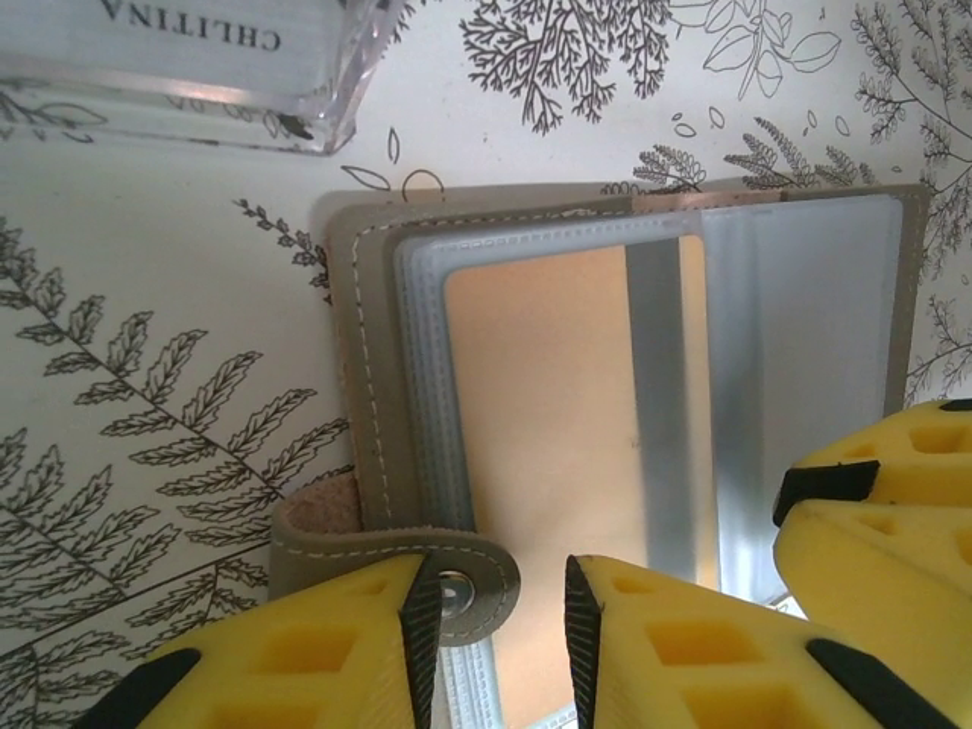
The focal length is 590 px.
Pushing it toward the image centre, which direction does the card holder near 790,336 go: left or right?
left

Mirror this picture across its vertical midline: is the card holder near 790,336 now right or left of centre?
left

